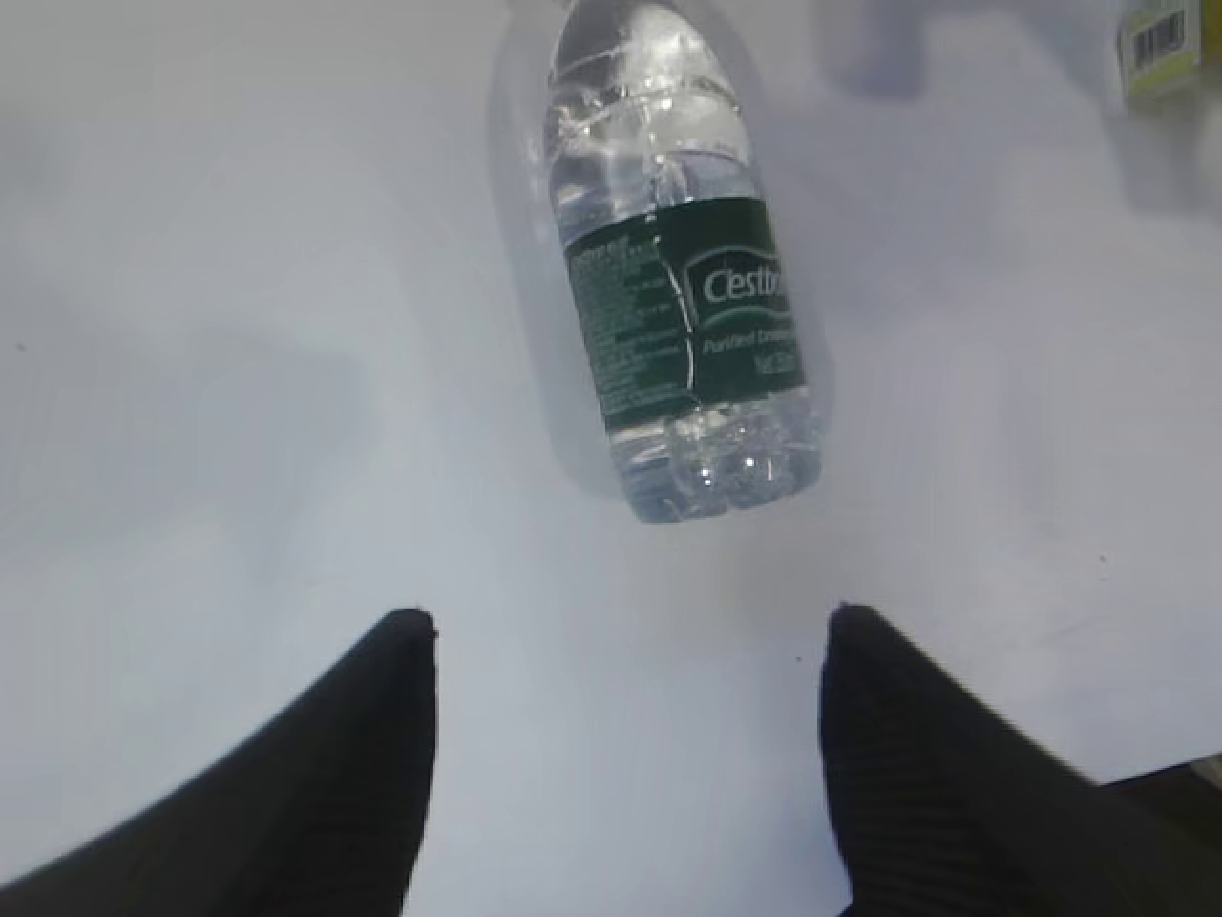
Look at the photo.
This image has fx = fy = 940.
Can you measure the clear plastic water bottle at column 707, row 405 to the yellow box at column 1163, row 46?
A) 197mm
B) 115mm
A
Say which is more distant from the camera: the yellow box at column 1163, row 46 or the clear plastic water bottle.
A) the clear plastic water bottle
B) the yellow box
B
